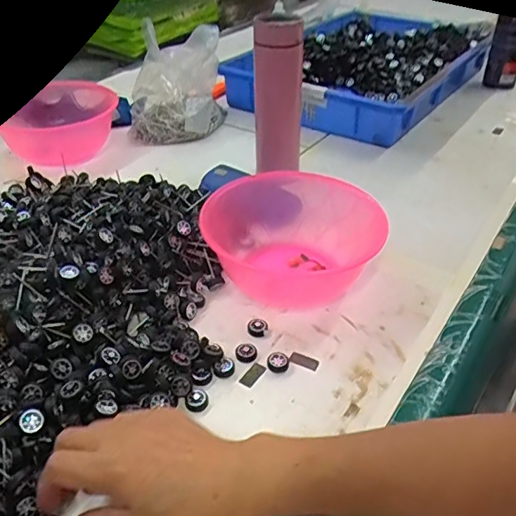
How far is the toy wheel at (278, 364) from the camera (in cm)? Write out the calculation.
Edges: (266, 362), (289, 362)
Real size ≈ 2.1 cm
Size in pixels = 289 - 266 = 23 px
Focal length ≈ 540 px
Distance from the camera = focal length × real size / size in pixels = 540 × 2.1 / 23 = 49.3 cm
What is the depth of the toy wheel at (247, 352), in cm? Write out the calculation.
Edges: (235, 353), (257, 353)
Real size ≈ 2.1 cm
Size in pixels = 257 - 235 = 22 px
Distance from the camera = focal length × real size / size in pixels = 540 × 2.1 / 22 = 51.5 cm
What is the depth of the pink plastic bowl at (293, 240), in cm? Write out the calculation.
Edges: (200, 233), (388, 233)
Real size ≈ 21.7 cm
Size in pixels = 388 - 200 = 188 px
Distance from the camera = focal length × real size / size in pixels = 540 × 21.7 / 188 = 62.3 cm
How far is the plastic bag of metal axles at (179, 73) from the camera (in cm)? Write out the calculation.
Edges: (150, 18), (150, 144)
Real size ≈ 21.8 cm
Size in pixels = 144 - 18 = 126 px
Distance from the camera = focal length × real size / size in pixels = 540 × 21.8 / 126 = 93.4 cm
